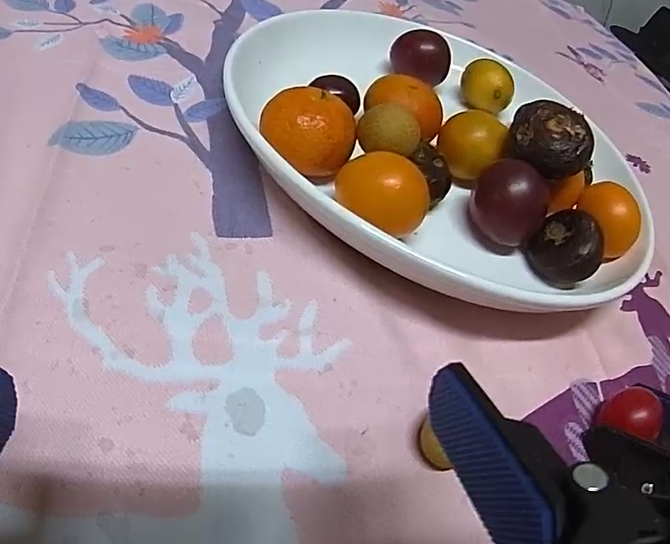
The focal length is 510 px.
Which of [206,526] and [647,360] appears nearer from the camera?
[206,526]

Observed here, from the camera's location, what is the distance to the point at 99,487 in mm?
129

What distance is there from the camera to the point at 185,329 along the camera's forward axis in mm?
173

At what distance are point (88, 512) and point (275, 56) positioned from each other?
25.6 centimetres

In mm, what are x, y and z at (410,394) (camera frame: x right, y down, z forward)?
(29, 45, 184)

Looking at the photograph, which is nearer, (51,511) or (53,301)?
(51,511)

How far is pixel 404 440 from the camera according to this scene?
0.173 metres

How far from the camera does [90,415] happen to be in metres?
0.142

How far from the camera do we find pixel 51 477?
4.93 inches

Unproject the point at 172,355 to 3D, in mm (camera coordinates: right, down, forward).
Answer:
(-54, 29, 165)

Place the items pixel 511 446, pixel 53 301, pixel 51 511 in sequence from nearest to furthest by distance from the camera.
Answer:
pixel 511 446
pixel 51 511
pixel 53 301

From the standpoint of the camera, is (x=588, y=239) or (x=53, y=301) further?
(x=588, y=239)

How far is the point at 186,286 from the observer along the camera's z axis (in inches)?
7.22

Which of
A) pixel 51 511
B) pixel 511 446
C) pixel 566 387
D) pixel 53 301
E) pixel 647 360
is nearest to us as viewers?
pixel 511 446

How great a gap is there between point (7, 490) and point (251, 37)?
251 millimetres

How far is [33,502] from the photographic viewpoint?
11.8 cm

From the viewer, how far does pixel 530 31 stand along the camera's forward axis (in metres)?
0.523

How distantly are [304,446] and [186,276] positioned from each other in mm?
77

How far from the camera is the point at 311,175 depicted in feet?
0.729

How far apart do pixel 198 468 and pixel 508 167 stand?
0.587 feet

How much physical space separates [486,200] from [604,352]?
0.098 m

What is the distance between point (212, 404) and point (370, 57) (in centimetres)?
26.1

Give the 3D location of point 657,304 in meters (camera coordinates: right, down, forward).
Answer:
(0.200, 0.024, 0.269)
